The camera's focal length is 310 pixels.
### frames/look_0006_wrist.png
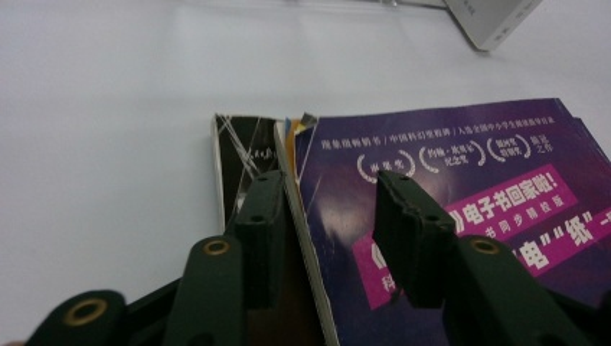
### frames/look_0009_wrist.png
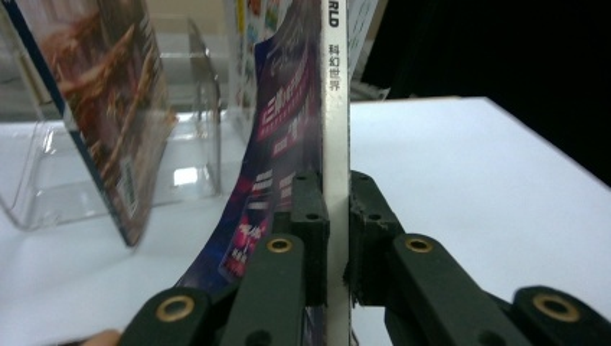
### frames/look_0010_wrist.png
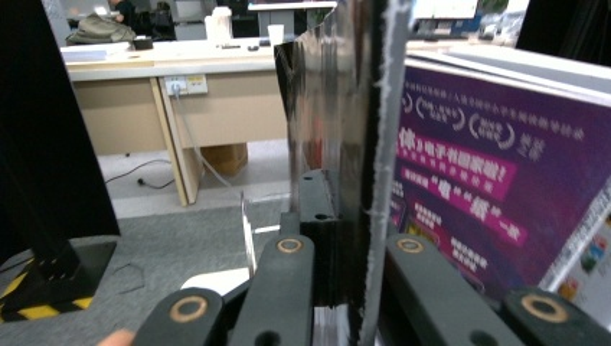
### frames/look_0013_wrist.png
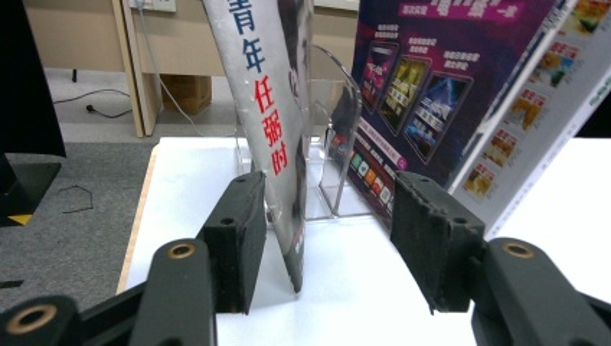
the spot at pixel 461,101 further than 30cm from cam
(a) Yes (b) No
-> b
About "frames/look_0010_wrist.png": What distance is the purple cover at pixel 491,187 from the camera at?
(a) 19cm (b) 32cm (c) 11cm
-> a
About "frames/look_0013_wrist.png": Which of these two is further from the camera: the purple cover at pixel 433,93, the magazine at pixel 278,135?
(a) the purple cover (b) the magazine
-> a
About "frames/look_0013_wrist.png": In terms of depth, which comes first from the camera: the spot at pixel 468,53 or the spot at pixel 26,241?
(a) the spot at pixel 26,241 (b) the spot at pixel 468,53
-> b
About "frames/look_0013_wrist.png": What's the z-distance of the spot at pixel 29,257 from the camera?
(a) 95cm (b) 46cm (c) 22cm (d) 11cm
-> a
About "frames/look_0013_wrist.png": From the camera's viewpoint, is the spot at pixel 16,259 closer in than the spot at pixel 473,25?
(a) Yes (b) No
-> b
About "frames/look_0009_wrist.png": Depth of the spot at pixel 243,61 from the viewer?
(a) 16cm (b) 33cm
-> b
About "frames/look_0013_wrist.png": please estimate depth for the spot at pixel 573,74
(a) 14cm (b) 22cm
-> b
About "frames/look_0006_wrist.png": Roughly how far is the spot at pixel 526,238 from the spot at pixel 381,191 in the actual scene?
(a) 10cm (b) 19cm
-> a
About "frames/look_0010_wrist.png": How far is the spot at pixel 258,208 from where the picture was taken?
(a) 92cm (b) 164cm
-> b
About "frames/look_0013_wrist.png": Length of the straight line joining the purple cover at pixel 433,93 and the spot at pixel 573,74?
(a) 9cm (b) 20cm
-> a
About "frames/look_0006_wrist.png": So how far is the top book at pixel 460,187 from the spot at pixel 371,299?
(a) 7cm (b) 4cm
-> a
